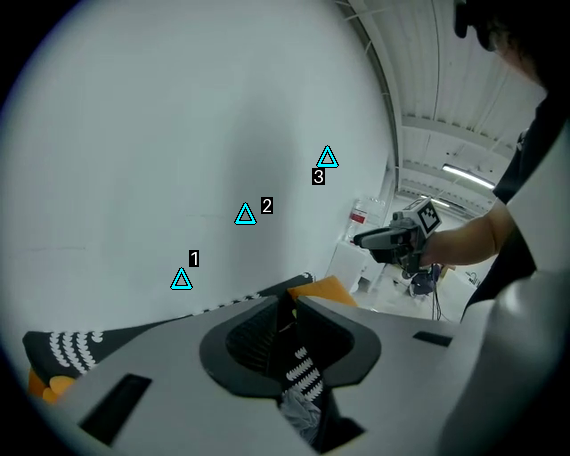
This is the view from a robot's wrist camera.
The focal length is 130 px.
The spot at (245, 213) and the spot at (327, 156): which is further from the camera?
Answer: The spot at (327, 156)
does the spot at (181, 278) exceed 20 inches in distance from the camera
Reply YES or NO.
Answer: NO
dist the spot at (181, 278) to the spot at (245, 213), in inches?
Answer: 11.4 inches
